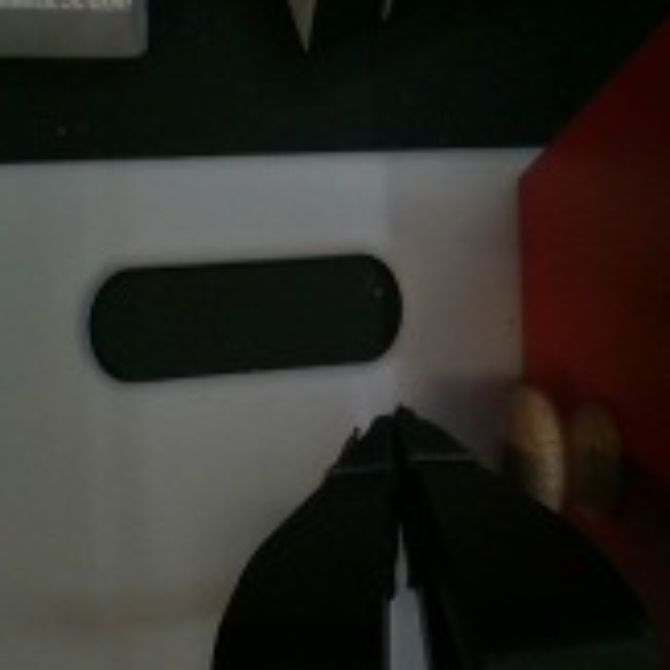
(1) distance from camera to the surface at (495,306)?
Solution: about 6.7 inches
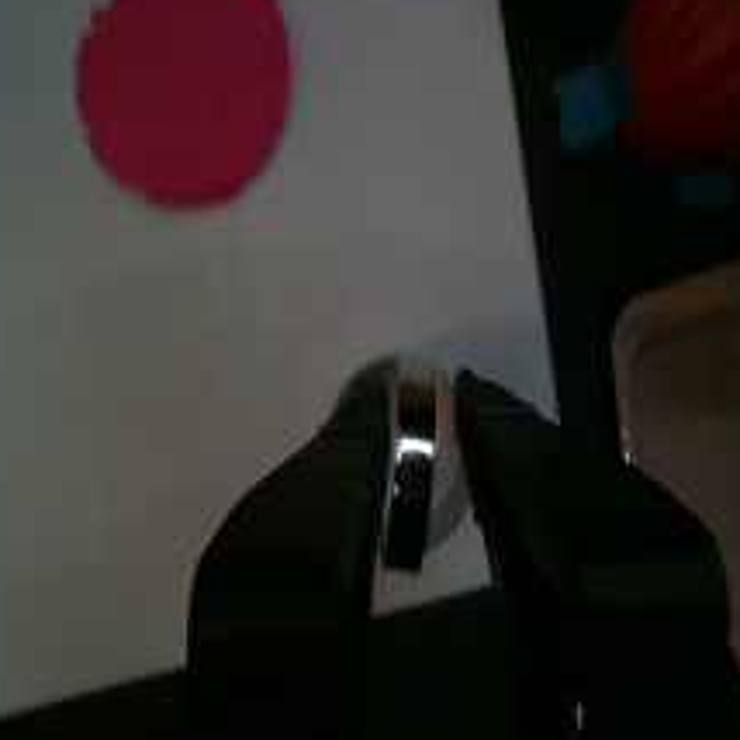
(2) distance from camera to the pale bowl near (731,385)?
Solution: about 8.9 inches
